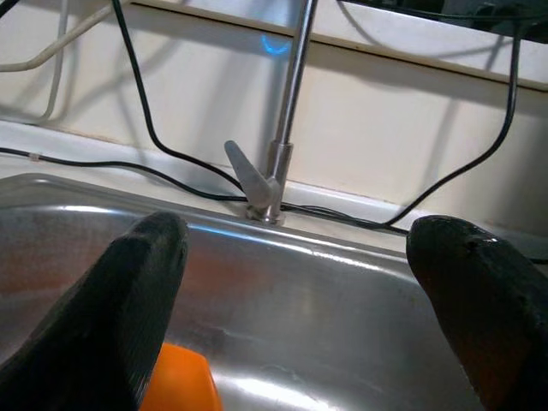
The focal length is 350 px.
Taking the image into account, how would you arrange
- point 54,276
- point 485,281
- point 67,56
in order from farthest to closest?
point 67,56 > point 54,276 > point 485,281

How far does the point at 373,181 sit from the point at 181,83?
270 mm

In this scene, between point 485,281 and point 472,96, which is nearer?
point 485,281

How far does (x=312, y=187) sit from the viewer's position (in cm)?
44.5

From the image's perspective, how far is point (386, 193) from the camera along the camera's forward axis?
1.451 ft

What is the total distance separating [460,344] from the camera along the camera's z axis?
7.8 cm

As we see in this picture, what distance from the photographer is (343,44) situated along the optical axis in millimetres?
378

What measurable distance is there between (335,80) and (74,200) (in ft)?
1.03

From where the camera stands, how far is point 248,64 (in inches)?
16.17

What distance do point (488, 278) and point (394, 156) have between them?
38.1cm

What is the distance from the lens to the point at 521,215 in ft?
1.43

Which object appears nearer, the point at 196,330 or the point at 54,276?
the point at 54,276

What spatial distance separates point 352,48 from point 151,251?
37.7 cm

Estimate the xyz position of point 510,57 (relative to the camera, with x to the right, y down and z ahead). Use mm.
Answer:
(249, -148, 357)

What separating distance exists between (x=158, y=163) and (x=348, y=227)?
257 millimetres

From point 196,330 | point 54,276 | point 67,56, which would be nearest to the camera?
point 54,276

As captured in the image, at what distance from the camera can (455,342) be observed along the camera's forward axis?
8.0cm

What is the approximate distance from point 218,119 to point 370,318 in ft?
0.95

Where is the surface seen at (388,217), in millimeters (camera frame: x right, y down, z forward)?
(147, 22, 437)

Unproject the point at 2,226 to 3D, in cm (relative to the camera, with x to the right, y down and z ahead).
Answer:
(-23.6, 2.3, 29.9)

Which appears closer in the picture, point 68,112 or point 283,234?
point 283,234

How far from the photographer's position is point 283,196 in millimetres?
438

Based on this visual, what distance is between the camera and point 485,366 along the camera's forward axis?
70mm
